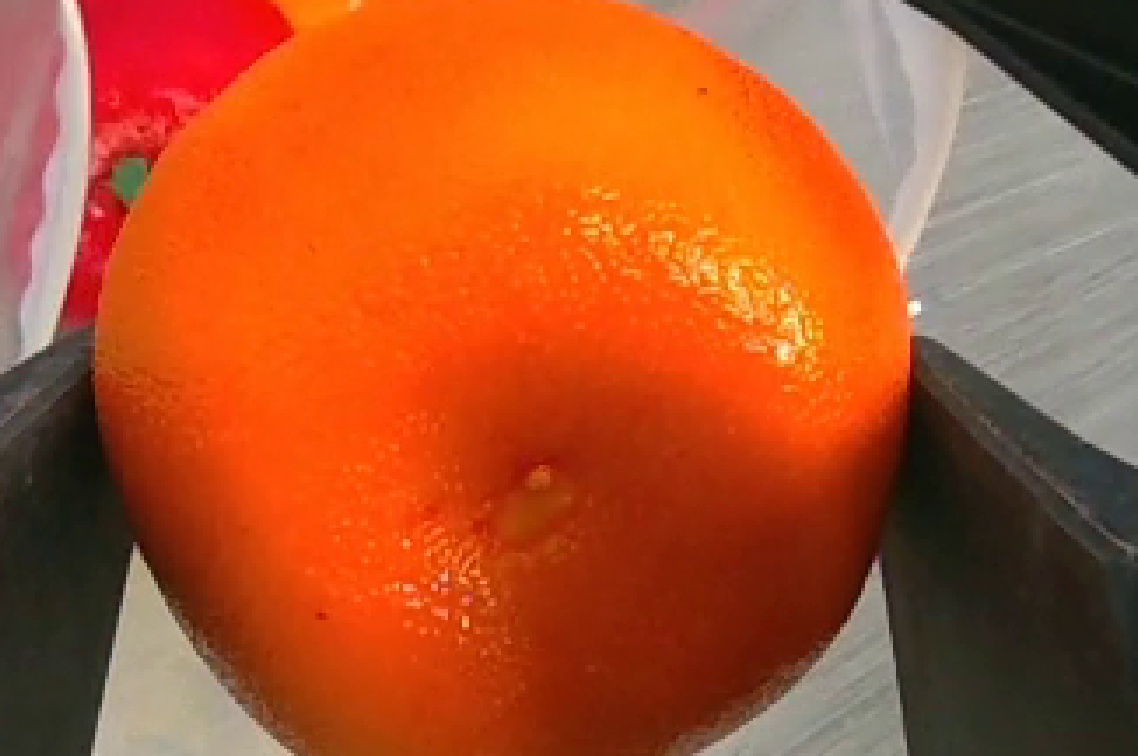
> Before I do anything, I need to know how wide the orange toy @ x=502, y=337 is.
6.9 cm
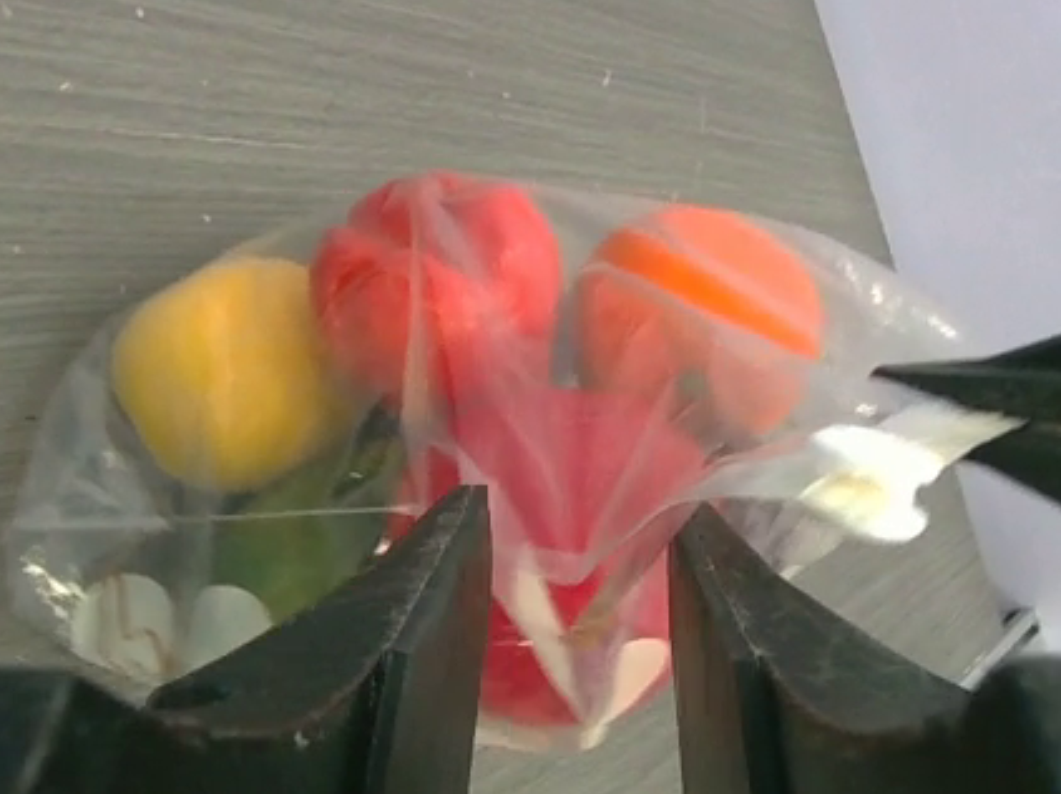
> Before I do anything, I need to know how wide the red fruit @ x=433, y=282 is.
6.0 cm
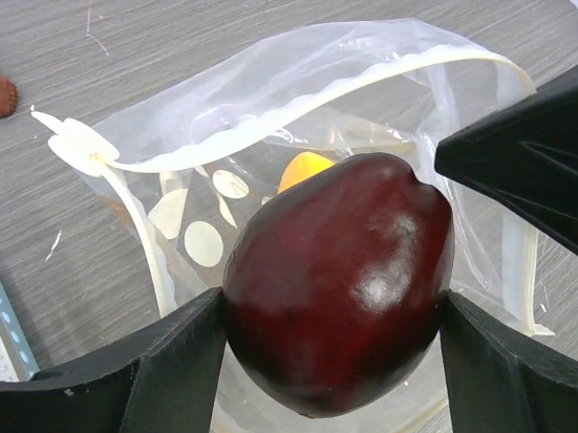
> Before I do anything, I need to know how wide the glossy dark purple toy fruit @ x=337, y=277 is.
8.2 cm
